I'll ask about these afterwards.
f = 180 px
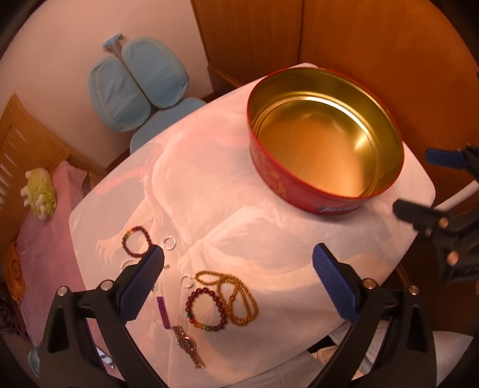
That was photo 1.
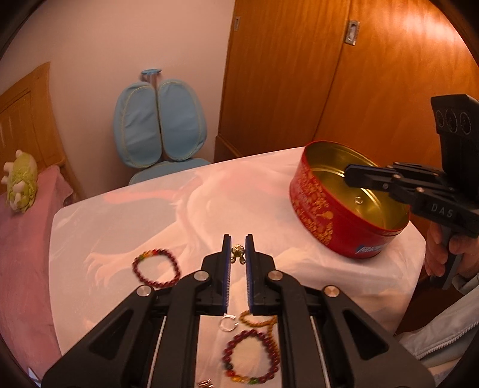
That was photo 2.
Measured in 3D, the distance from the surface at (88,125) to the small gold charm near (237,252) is 115.2 cm.
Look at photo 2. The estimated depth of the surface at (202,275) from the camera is 7.9 cm.
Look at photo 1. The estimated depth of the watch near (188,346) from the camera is 21.4 cm.
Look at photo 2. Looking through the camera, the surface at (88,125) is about 74.6 cm away.
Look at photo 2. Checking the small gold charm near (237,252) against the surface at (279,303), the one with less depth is the surface at (279,303).
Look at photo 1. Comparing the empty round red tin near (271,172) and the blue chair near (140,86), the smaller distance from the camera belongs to the empty round red tin.
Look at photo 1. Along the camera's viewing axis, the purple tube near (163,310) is 24.1 cm out.
